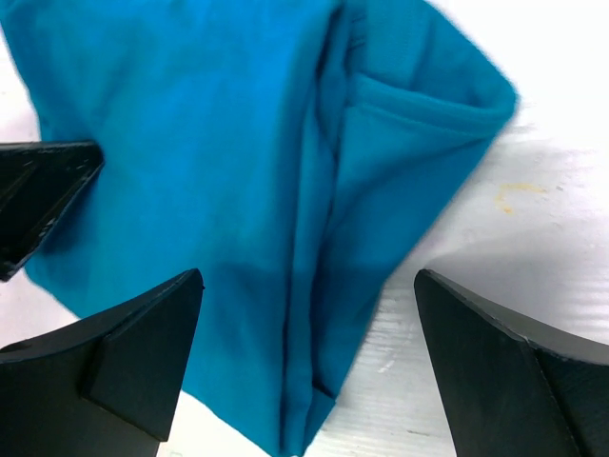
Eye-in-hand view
### Give me the depth of the spot at pixel (x=245, y=199). I need it in centimeters.
15.7

### Give me the depth of the spot at pixel (x=235, y=206). I need it in centimeters.
16.1

### Give me the depth of the spot at pixel (x=414, y=201). I need it in centimeters.
14.0

### Give me the depth of the spot at pixel (x=517, y=286). I need it in centimeters.
13.4

### Give me the depth of the spot at pixel (x=431, y=442). I need it in centimeters.
15.8

### Give me the depth of the spot at pixel (x=190, y=181). I need it in centimeters.
17.6

### is the spot at pixel (x=251, y=49) further away than 19 centimeters from cam
No

